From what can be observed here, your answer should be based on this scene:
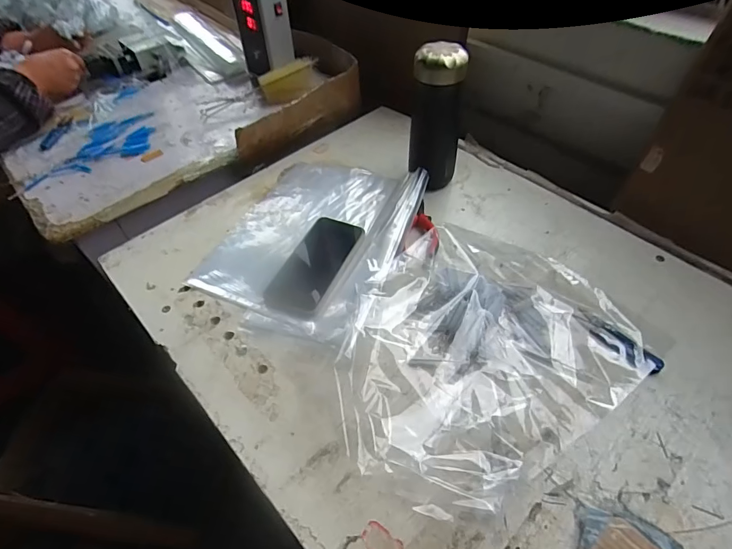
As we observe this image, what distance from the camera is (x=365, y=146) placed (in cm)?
79.3

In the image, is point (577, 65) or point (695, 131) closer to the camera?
point (695, 131)

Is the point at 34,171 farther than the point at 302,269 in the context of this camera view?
Yes

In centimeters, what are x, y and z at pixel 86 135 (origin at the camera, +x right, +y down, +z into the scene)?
(-54.0, -26.8, 80.8)

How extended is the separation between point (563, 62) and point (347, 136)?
39.3cm

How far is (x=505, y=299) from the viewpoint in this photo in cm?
52.4

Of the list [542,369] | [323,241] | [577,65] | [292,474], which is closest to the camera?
[292,474]

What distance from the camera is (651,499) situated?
0.394m

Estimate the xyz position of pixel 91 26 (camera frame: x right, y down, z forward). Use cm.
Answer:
(-72.5, -65.3, 110.2)

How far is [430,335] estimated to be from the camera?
0.495 m

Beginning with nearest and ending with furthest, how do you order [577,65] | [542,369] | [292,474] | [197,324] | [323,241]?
1. [292,474]
2. [542,369]
3. [197,324]
4. [323,241]
5. [577,65]

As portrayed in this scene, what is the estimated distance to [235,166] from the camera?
0.755m

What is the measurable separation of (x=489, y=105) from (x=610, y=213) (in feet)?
1.090

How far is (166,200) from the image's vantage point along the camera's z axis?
704mm

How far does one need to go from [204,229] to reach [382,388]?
384mm

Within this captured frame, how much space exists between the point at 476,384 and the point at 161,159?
2.093 ft

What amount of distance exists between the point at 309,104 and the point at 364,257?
363 millimetres

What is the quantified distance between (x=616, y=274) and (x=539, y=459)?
284mm

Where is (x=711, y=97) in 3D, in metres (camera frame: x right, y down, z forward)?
(0.451, -0.231, 0.555)

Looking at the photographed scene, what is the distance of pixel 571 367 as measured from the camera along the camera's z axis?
1.554 feet

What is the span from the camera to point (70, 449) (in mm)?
957

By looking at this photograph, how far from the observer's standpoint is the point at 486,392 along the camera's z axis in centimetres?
44.7

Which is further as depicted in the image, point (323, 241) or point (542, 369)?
point (323, 241)
